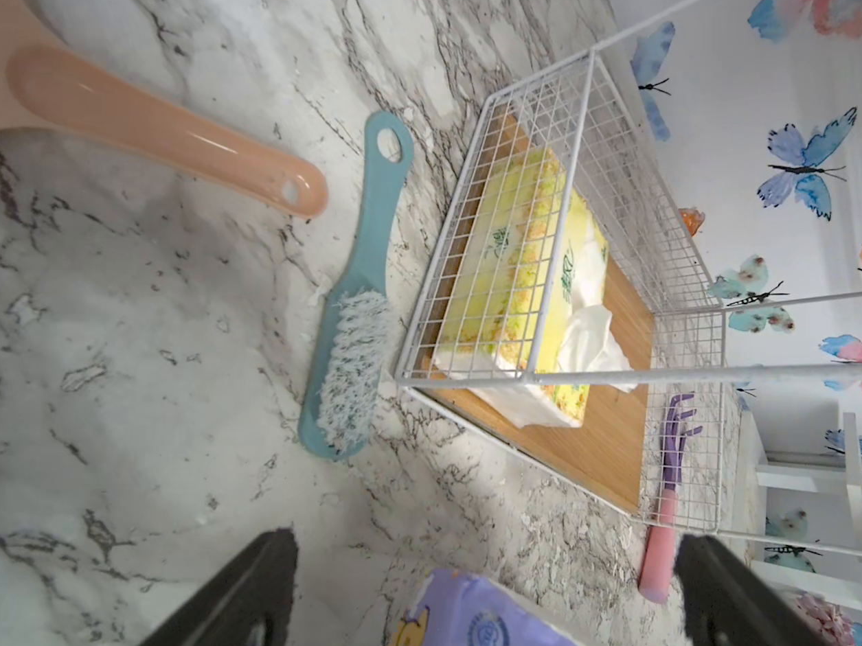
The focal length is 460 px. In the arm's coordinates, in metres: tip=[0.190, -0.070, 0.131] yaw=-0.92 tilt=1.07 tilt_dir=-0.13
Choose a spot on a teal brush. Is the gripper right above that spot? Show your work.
Teal brush: pixel (336, 421)
Where the gripper would land: (221, 485)
Offset right in the image: about 0.037 m
Offset up in the image: about 0.020 m
Image right, in the arm's axes = (cos(yaw), sin(yaw)) = (cos(-0.92), sin(-0.92)) = (0.606, -0.796)
Image up, in the arm's axes = (-sin(yaw), cos(yaw)) = (0.796, 0.606)
Move = offset right * image right + offset up * image up = 0.037 * (0.606, -0.796) + 0.020 * (0.796, 0.606) = (0.038, -0.017) m
Goal = tip + move = (0.190, -0.070) + (0.038, -0.017) = (0.228, -0.087) m
Distance to move = sqrt(0.038^2 + (-0.017)^2) = 0.042 m
Lined up (within 0.02 m)? 0.042 >= 0.02, so no
